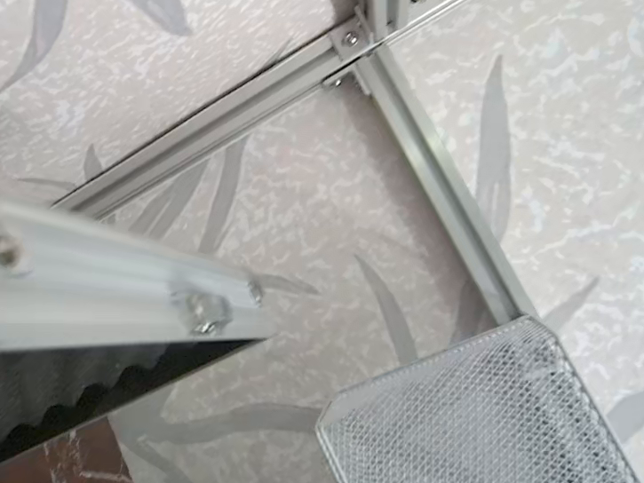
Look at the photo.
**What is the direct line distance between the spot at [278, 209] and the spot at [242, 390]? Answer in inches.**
About 6.8 inches

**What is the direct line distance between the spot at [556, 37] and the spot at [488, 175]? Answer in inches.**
About 4.7 inches

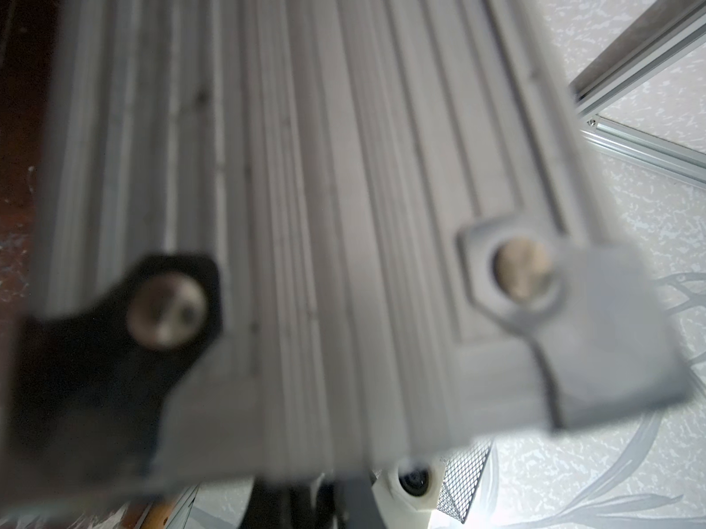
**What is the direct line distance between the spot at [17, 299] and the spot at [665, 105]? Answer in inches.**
About 28.9 inches

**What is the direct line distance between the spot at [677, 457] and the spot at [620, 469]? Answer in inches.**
About 3.7 inches

